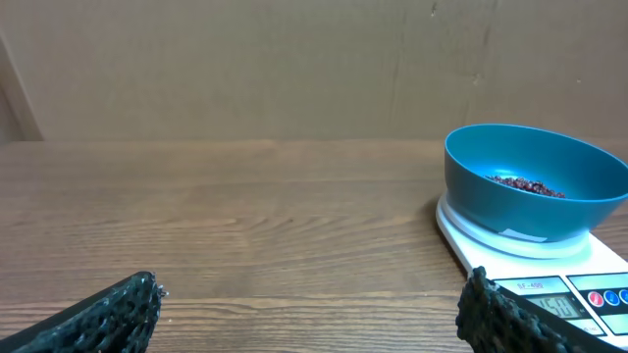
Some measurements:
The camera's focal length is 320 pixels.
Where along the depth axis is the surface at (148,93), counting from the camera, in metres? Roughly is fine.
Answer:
0.57 metres
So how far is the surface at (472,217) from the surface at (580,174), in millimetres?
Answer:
145 millimetres
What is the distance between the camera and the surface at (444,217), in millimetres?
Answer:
364 millimetres
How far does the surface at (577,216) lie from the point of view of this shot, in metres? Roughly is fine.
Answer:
0.27 metres
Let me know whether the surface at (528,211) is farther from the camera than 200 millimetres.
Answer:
yes
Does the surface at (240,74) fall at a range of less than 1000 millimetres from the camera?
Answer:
yes
